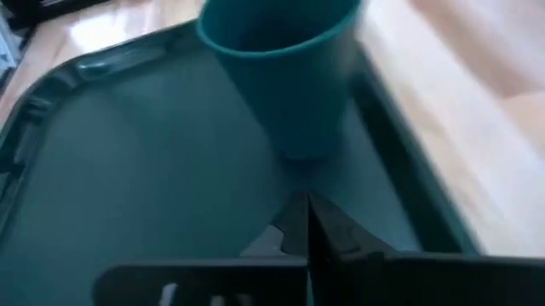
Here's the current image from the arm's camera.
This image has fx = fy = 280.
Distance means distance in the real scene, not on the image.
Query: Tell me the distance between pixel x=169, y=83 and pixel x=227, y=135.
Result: 11.0 cm
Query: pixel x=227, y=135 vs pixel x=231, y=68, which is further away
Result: pixel x=227, y=135
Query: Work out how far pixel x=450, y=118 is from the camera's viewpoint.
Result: 21.3 cm
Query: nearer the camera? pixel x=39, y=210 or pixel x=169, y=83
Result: pixel x=39, y=210
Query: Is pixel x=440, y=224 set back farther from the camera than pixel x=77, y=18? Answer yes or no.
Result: no
